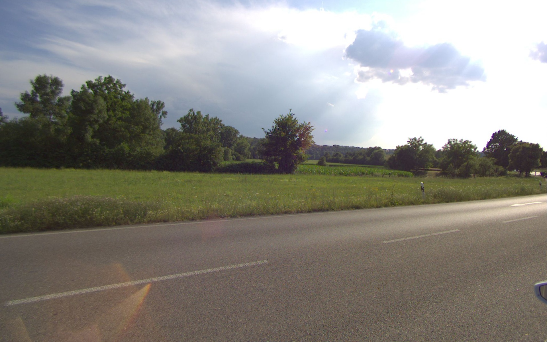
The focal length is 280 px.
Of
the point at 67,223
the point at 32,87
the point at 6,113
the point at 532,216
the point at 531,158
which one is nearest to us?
the point at 67,223

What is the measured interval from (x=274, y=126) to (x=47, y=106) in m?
30.0

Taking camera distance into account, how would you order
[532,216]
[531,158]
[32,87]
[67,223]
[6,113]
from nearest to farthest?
[67,223], [532,216], [6,113], [32,87], [531,158]

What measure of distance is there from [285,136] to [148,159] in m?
18.8

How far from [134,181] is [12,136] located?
2773 centimetres

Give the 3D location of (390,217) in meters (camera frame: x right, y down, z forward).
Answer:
(3.61, 1.36, 8.82)

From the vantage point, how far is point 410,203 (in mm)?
13019

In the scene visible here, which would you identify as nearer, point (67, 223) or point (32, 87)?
point (67, 223)

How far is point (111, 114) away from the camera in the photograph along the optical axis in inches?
1803

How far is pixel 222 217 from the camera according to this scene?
8.19 m

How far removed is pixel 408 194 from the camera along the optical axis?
14.8 m

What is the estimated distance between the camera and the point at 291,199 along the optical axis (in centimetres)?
1085

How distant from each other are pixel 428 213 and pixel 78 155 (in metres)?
37.5

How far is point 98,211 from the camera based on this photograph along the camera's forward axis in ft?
23.5

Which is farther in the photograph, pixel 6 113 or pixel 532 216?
pixel 6 113

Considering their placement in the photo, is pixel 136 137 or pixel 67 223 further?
pixel 136 137

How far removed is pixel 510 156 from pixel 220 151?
77.4 meters

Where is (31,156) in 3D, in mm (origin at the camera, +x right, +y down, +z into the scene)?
(-28640, -1834, 32887)

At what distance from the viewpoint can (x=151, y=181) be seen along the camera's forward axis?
1678 centimetres

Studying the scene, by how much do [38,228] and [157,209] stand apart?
269 centimetres

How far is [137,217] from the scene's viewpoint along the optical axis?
24.8 feet

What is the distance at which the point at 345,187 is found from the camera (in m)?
18.6

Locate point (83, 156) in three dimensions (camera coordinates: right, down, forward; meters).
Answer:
(-23.18, -1.99, 33.91)
